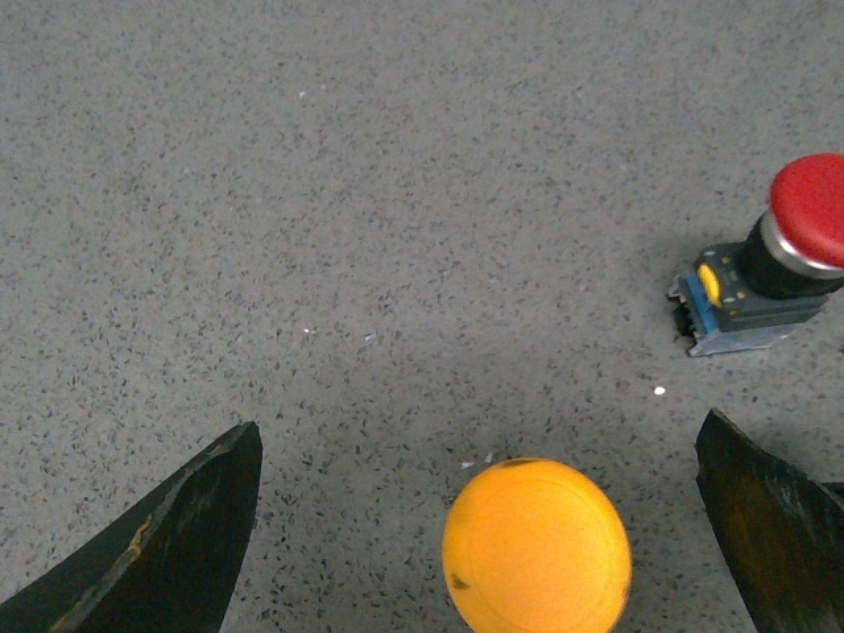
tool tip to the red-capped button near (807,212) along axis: 5.9 centimetres
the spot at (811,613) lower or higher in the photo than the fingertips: lower
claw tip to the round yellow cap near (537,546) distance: 2.5 centimetres
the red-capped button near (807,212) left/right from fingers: right 9.5 centimetres
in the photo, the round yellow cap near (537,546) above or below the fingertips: below
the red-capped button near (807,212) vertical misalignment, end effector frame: up 2.5 centimetres
